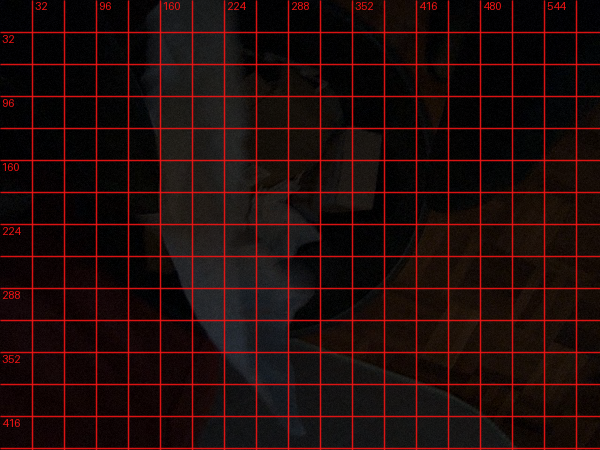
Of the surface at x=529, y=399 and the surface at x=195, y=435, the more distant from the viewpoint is the surface at x=529, y=399.
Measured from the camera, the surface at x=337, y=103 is 0.436 m away.
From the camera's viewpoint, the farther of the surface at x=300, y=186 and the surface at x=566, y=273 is the surface at x=566, y=273.
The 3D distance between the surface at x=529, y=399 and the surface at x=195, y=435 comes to 0.746 m.
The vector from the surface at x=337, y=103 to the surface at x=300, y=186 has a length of 0.109 m.
